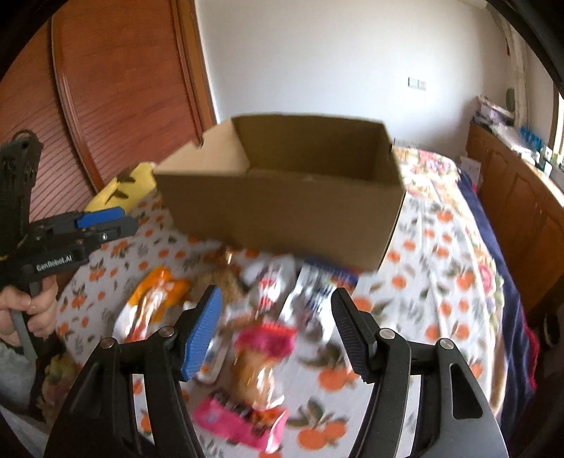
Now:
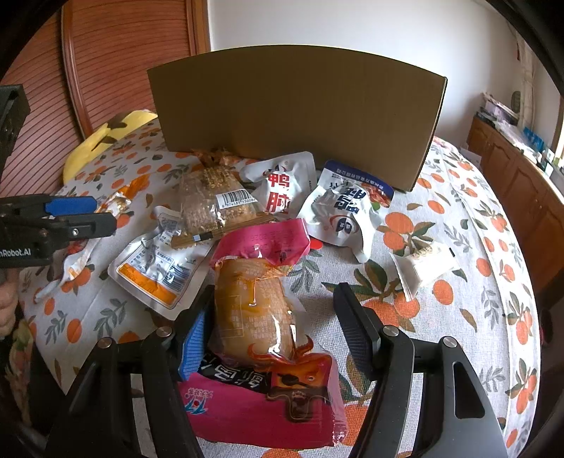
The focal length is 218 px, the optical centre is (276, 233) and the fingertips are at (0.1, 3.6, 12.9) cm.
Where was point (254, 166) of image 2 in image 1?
[250, 269]
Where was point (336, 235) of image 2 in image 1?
[306, 328]
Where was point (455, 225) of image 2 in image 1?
[414, 297]
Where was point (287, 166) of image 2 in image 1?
[274, 267]
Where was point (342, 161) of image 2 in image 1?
[318, 256]
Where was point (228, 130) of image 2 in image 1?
[230, 225]
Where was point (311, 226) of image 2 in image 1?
[290, 320]
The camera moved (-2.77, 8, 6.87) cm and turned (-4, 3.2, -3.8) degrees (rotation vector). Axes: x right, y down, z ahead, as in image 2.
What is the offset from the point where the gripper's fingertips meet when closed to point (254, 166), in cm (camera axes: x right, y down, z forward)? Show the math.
Match in image 1: (250, 269)
Lens distortion: small
Corrected for the turn = (250, 269) rotated by (4, -3.2, 3.8) degrees = (236, 252)
Parallax in y = 252 − 166 = 86 px
Pixels from centre = 252 − 233 = 19 px
Depth = (focal length × move down − pixels from centre × move ahead) ÷ parallax = (218 × 8 − 19 × 6.87) ÷ 86 = (1744 − 130.53) ÷ 86 = 1613.47 ÷ 86 = 18.8 cm
Right of the camera ≈ -1.9 cm
Down from the camera ≈ -5.9 cm
Offset = (right, down, depth) − fingertips = (-1.9, -5.9, 18.8) − (0.1, 3.6, 12.9) = (-2.0, -9.5, 5.9) cm
Would closing now pinch that exact spot? no
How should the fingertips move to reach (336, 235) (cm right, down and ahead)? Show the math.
Match in image 1: (306, 328)
Lens distortion: too large to triangulate
Estimated depth ≈ 14.3 cm
Right of the camera ≈ 4.1 cm
Down from the camera ≈ 0.2 cm
Offset = (right, down, depth) − fingertips = (4.1, 0.2, 14.3) − (0.1, 3.6, 12.9) = (4.0, -3.4, 1.4) cm
Would closing now pinch that exact spot? no
